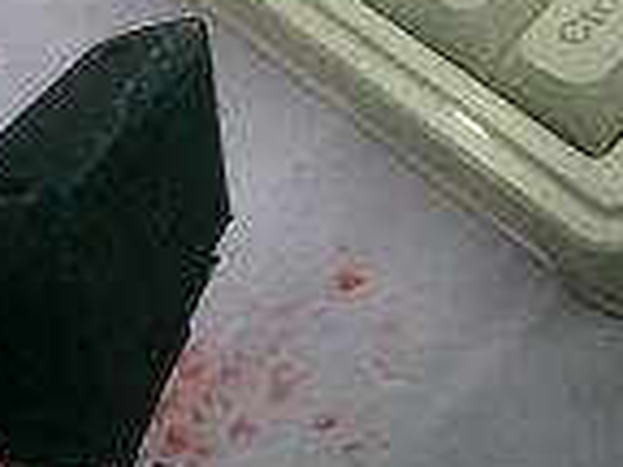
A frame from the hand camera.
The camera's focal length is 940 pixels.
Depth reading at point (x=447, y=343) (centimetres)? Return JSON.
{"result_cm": 13.2}

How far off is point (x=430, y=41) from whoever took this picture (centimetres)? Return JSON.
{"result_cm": 12.4}

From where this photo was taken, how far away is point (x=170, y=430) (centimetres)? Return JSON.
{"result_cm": 14.5}

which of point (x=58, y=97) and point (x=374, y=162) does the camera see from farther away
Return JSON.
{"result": "point (x=374, y=162)"}

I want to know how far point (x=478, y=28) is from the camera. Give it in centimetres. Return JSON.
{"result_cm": 11.6}

